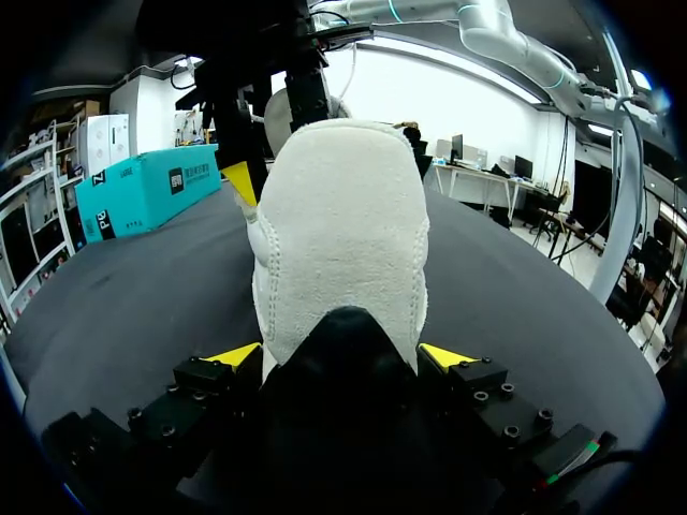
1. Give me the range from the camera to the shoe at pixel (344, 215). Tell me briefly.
The distance between the lens and the shoe at pixel (344, 215) is 7.1 cm.
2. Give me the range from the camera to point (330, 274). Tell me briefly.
The distance between the lens and point (330, 274) is 7.2 cm.
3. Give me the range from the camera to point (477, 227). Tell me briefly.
The distance between the lens and point (477, 227) is 34.1 cm.
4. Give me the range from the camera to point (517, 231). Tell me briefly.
The distance between the lens and point (517, 231) is 275.3 cm.
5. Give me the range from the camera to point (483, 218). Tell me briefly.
The distance between the lens and point (483, 218) is 39.9 cm.
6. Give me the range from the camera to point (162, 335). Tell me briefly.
The distance between the lens and point (162, 335) is 12.5 cm.
